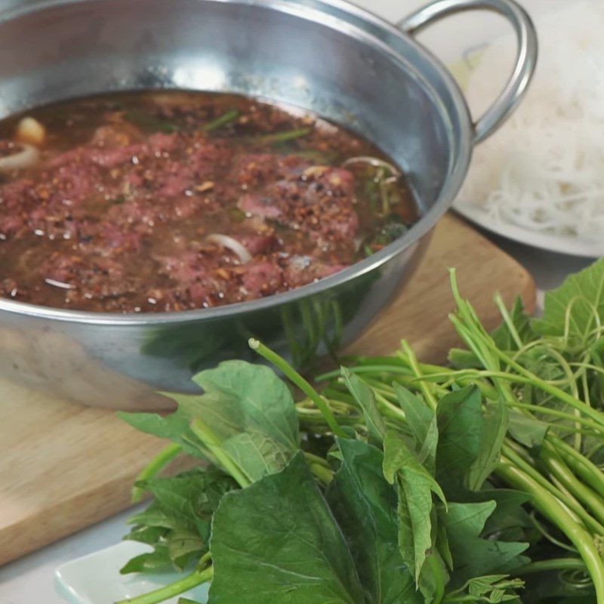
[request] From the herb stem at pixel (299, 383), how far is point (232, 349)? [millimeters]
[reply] 79 millimeters
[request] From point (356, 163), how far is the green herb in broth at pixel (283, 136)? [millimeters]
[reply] 48 millimeters
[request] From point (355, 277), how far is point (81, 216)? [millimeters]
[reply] 180 millimeters
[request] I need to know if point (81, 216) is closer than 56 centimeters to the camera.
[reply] no
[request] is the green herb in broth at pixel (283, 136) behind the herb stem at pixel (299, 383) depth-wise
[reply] yes
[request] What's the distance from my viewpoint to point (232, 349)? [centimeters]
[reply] 63.5 centimeters
